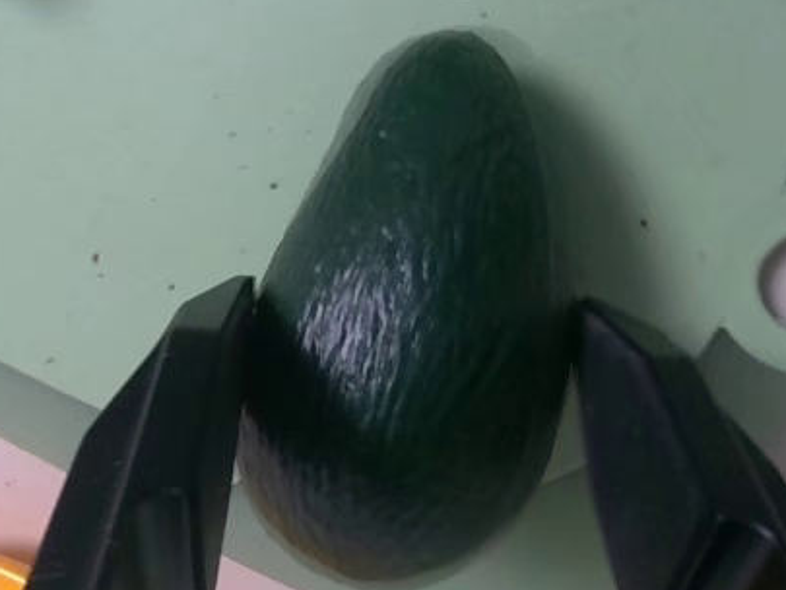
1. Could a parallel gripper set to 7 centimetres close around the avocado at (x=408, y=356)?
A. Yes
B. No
A.
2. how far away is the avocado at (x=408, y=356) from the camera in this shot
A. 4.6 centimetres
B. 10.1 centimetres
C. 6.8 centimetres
B.
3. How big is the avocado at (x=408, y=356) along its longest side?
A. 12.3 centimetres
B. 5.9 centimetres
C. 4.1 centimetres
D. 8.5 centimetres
D.
